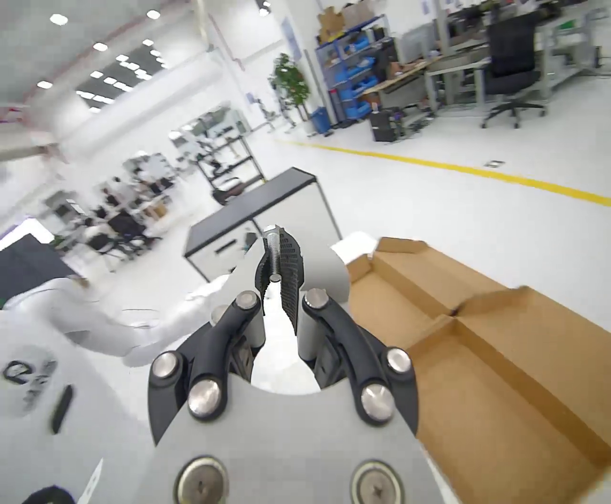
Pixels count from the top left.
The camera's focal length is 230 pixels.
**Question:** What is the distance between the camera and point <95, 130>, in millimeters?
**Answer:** Around 4729mm.

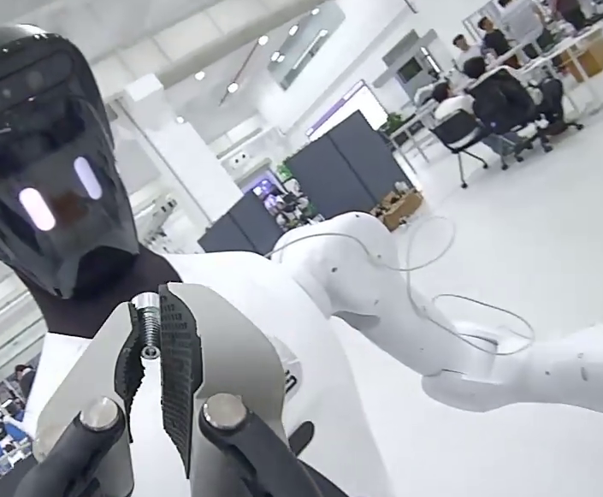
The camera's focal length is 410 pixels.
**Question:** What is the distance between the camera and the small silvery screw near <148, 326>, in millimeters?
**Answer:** Around 115mm.

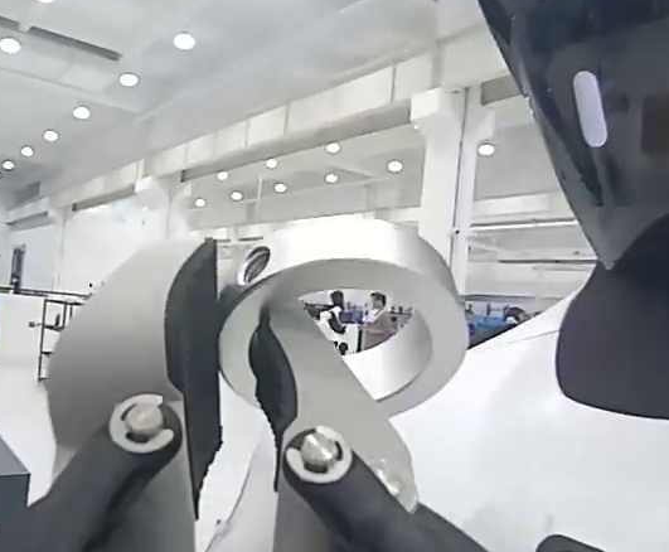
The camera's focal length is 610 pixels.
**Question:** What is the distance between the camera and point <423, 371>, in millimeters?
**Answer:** Around 139mm.

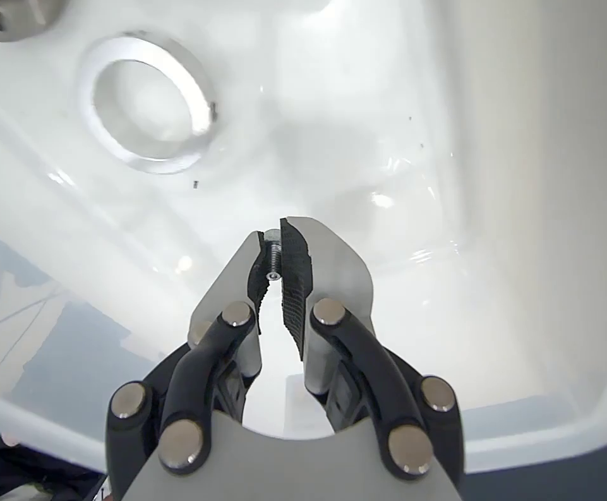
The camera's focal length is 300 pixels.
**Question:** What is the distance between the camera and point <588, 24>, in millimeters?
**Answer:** Around 93mm.

